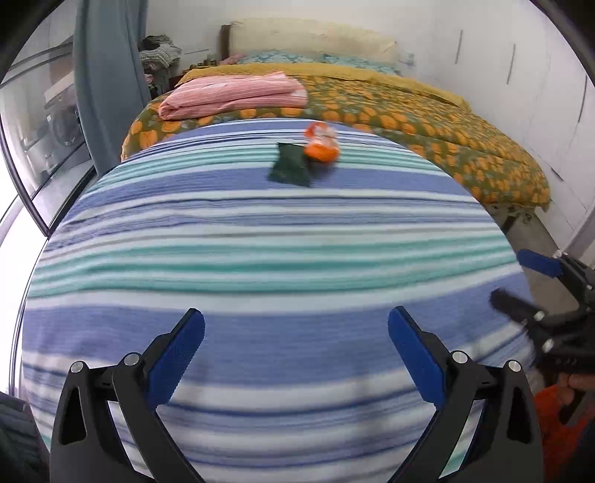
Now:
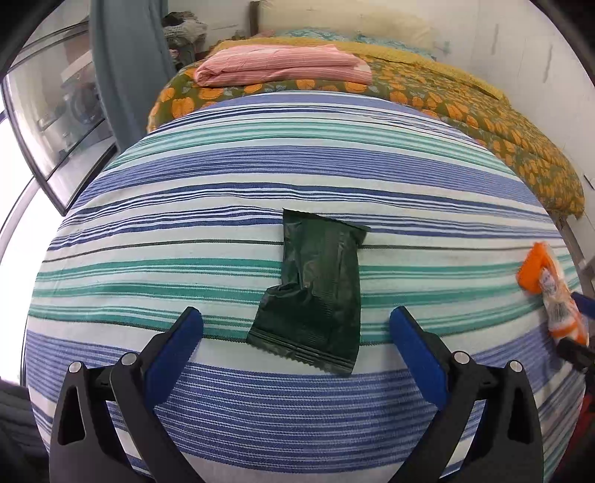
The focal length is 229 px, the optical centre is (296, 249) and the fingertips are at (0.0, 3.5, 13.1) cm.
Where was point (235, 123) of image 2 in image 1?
[185, 154]
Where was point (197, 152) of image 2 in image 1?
[156, 178]
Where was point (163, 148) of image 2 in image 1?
[131, 175]
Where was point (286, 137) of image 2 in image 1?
[229, 162]
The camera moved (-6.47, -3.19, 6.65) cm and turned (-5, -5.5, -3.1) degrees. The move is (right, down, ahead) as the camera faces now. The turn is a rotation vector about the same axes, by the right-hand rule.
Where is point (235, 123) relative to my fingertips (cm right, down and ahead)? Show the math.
Match in image 1: (185, 154)
Lens distortion: too large to triangulate
Estimated depth ≈ 24.6 cm
Right of the camera ≈ -7.5 cm
Down from the camera ≈ -15.6 cm
From the fingertips = (right, down, depth) − fingertips = (-7.5, -15.6, 24.6) − (0.0, 3.5, 13.1) = (-7.5, -19.1, 11.5) cm
Between the fingers? no
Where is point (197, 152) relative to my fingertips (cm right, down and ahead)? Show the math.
Match in image 1: (156, 178)
Lens distortion: too large to triangulate
Estimated depth ≈ 20.8 cm
Right of the camera ≈ -10.3 cm
Down from the camera ≈ -10.2 cm
From the fingertips = (right, down, depth) − fingertips = (-10.3, -10.2, 20.8) − (0.0, 3.5, 13.1) = (-10.3, -13.7, 7.7) cm
Between the fingers? no
